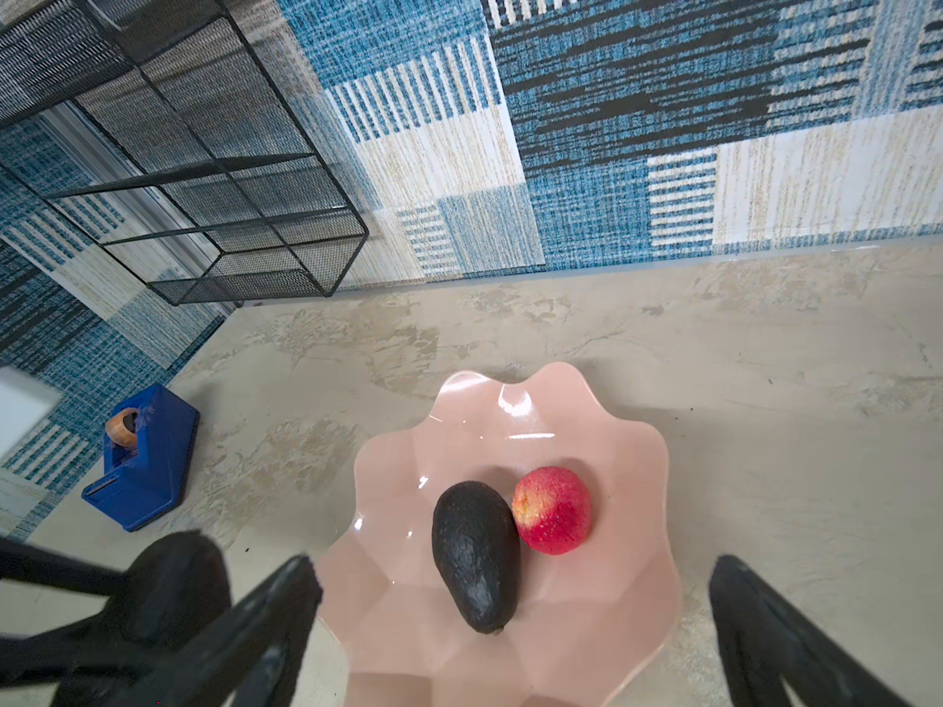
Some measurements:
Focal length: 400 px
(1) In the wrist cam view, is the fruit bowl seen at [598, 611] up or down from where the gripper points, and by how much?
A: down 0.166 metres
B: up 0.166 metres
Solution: A
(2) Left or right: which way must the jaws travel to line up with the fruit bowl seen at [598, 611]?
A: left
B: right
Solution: B
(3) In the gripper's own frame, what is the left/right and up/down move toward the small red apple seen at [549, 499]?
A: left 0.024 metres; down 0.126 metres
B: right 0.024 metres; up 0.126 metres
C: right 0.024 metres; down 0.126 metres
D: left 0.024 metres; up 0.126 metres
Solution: C
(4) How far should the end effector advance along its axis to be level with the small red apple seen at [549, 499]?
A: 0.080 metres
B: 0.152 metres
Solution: B
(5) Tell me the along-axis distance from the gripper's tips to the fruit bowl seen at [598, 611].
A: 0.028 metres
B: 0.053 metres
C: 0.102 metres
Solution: C
